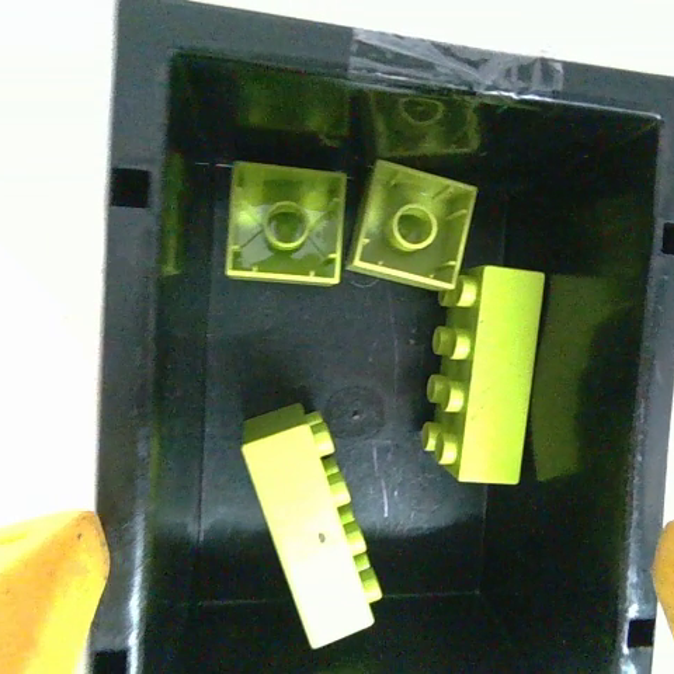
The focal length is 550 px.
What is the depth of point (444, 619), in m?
0.182
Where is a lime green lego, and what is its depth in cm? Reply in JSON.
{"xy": [412, 228], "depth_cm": 16.7}
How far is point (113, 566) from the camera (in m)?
0.102
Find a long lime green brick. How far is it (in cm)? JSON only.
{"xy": [288, 443], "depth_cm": 15.1}
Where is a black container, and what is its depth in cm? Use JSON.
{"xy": [524, 576], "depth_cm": 16.7}
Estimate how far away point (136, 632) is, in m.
0.104
